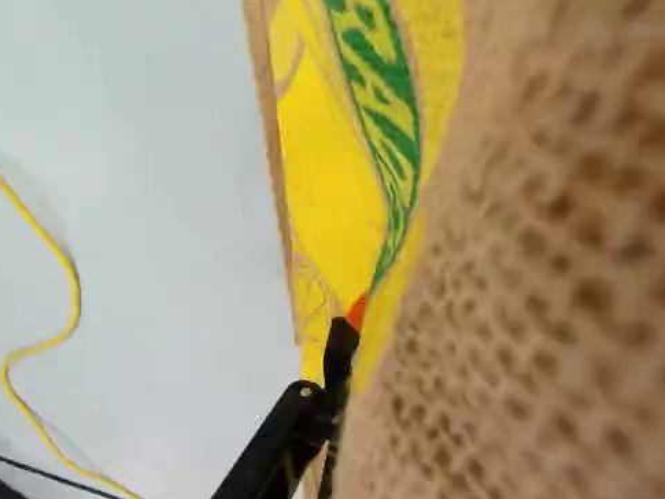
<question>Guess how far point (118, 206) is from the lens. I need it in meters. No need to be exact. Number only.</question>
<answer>0.55</answer>
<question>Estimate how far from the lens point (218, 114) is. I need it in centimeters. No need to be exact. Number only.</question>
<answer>45</answer>
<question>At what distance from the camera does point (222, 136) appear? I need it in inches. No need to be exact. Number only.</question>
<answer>18</answer>
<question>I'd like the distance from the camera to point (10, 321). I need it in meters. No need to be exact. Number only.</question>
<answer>0.73</answer>
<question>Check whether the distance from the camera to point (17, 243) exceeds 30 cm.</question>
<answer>Yes</answer>
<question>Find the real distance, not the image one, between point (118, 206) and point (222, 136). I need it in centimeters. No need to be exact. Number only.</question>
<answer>21</answer>
